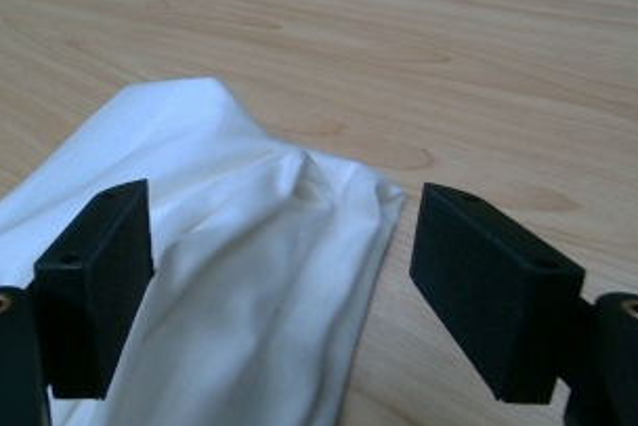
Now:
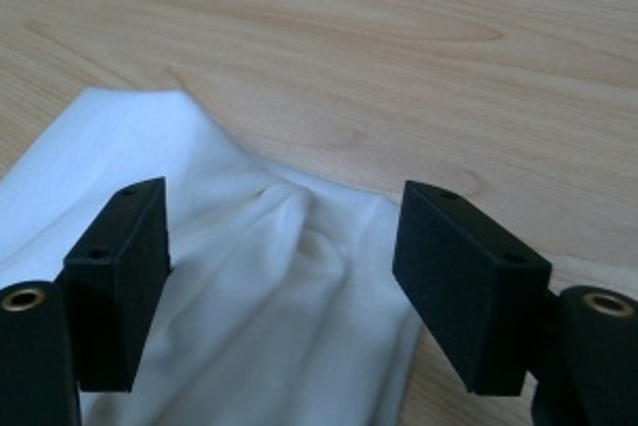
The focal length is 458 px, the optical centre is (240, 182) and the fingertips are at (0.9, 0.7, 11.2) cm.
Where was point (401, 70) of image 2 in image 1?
[375, 81]
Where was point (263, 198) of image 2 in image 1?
[271, 153]
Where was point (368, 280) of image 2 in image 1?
[347, 218]
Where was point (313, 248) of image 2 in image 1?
[306, 191]
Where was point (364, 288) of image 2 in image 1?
[343, 225]
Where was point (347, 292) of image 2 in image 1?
[331, 226]
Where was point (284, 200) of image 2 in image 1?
[288, 153]
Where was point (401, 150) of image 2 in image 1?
[373, 135]
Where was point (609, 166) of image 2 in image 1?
[521, 147]
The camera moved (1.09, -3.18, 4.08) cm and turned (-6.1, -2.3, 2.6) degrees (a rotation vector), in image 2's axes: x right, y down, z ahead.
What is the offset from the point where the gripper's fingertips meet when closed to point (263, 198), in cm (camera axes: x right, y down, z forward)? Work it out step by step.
Same point in image 1: (271, 153)
Lens distortion: small
Without the rotation = (271, 153) rotated by (6.1, 2.3, -2.6) degrees = (288, 102)
Shift in y = 102 - 198 = -96 px
Pixels from centre = 102 - 182 = -80 px
Depth = (focal length × move down - pixels from centre × move ahead) / shift = (458 × (-3.18) - (-80) × 4.08) / (-96) = (-1456.44 - (-326.4)) / (-96) = -1130.04 / (-96) = 11.8 cm
Right of the camera = (x - centre x) × depth / focal length = (263 - 240) × 11.8 / 458 = 0.6 cm
Down from the camera = (y - centre y) × depth / focal length = (198 - 182) × 11.8 / 458 = 0.4 cm
Offset = (right, down, depth) - fingertips = (0.6, 0.4, 11.8) - (0.9, 0.7, 11.2) = (-0.3, -0.3, 0.6) cm
Is that point where the fingertips would close? maybe
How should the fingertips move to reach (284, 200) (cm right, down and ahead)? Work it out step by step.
Same point in image 1: (288, 153)
Lens distortion: small
Without the rotation = (288, 153) rotated by (6.1, 2.3, -2.6) degrees = (305, 101)
Shift in y = 101 - 200 = -99 px
Pixels from centre = 101 - 182 = -81 px
Depth = (focal length × move down - pixels from centre × move ahead) / shift = (458 × (-3.18) - (-81) × 4.08) / (-99) = (-1456.44 - (-330.48)) / (-99) = -1125.96 / (-99) = 11.4 cm
Right of the camera = (x - centre x) × depth / focal length = (284 - 240) × 11.4 / 458 = 1.1 cm
Down from the camera = (y - centre y) × depth / focal length = (200 - 182) × 11.4 / 458 = 0.4 cm
Offset = (right, down, depth) - fingertips = (1.1, 0.4, 11.4) - (0.9, 0.7, 11.2) = (0.2, -0.3, 0.2) cm
Is that point where the fingertips would close? yes
